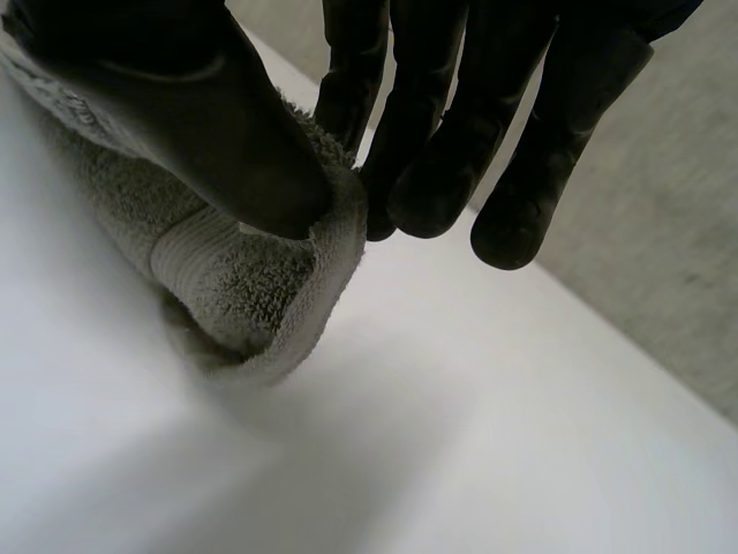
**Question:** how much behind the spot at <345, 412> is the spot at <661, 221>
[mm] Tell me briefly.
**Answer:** Around 320 millimetres deeper.

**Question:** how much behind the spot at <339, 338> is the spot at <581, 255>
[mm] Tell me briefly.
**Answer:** Around 334 millimetres deeper.

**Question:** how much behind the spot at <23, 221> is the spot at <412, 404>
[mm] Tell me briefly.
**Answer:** Around 47 millimetres deeper.

